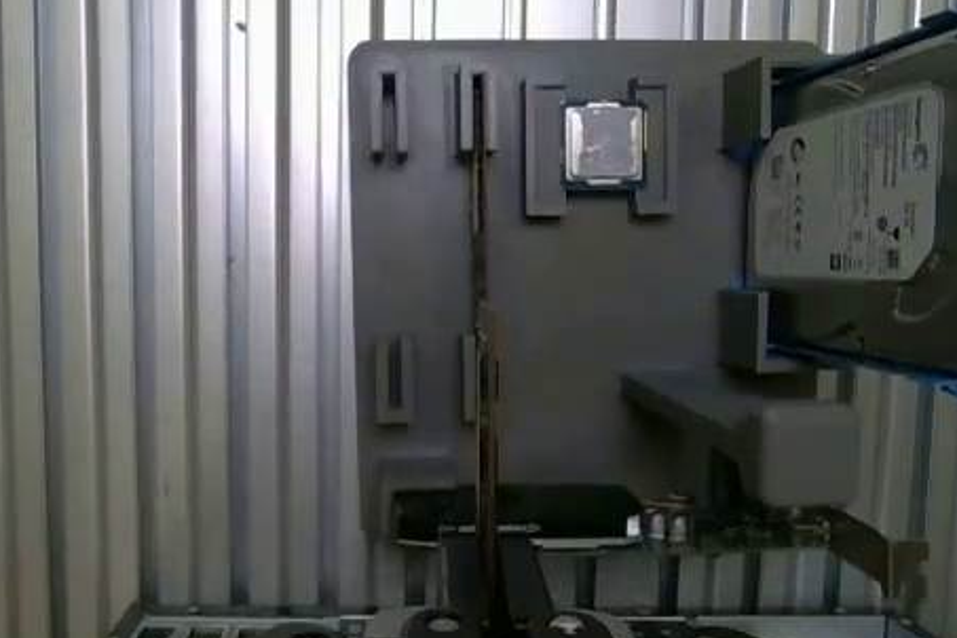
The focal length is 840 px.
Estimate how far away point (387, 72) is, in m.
0.33
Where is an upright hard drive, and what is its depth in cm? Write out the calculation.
Position in the image: (890, 210)
Opposite edges: (903, 365), (921, 42)
Size in the image = sqrt((921 - 903)**2 + (365 - 42)**2) = 324 px
Real size ~ 9.9 cm
Distance = focal length * real size / size in the image = 840 * 9.9 / 324 = 25.7 cm
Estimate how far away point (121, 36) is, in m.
0.35
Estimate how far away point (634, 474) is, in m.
0.37
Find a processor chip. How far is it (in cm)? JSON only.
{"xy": [605, 142], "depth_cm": 34.5}
